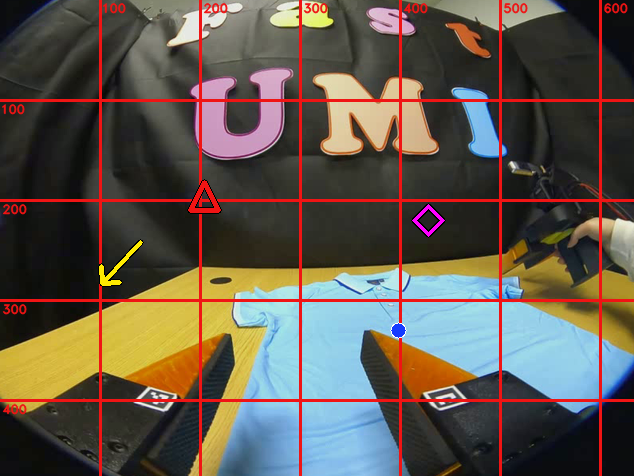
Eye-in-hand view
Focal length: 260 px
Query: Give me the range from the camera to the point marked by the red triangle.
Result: Around 25.8 inches.
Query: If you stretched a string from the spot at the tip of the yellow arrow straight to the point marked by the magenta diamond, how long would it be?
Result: The distance is about 40.6 inches.
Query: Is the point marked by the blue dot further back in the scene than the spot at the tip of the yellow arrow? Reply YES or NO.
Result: NO
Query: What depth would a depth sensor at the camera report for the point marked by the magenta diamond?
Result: It's roughly 26.0 inches from the lens.
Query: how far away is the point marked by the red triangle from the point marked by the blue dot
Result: 24.1 inches or so.
